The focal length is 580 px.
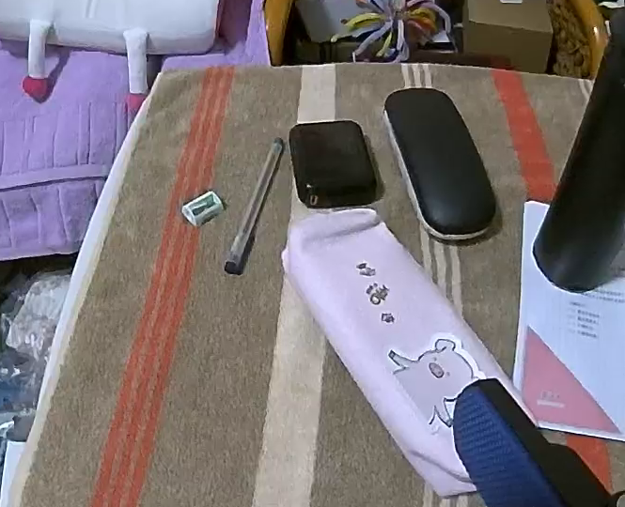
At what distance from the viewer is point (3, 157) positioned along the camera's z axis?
0.714 meters

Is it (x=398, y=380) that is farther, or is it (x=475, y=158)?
(x=475, y=158)

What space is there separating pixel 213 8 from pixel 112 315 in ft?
1.428

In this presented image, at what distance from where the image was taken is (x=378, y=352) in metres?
0.345

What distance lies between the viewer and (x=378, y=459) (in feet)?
1.116

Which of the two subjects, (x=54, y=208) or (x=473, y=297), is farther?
(x=54, y=208)

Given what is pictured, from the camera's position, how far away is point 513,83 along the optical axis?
21.70 inches

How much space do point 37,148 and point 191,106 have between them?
1.033 feet

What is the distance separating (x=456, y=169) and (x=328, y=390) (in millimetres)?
196

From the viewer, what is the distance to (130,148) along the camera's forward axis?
1.613 feet

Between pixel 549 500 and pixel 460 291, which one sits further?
pixel 460 291

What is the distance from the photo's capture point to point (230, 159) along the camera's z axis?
1.592 feet

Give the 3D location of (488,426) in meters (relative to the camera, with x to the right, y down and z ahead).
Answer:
(0.034, 0.033, 0.104)

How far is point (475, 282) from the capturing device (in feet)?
1.364

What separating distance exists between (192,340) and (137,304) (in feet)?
0.164

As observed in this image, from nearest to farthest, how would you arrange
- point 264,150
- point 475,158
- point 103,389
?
point 103,389 → point 475,158 → point 264,150

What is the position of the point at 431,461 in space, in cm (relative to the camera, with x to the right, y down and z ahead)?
(7.0, 11.7, 30.9)

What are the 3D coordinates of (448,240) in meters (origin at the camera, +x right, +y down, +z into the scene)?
(0.105, -0.009, 0.437)

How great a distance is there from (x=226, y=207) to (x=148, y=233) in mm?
64

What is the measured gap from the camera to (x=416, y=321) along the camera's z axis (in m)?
0.365

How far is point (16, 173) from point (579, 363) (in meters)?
0.705

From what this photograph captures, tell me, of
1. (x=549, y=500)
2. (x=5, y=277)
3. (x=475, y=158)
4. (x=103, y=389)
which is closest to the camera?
(x=549, y=500)

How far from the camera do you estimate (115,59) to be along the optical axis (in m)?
0.704
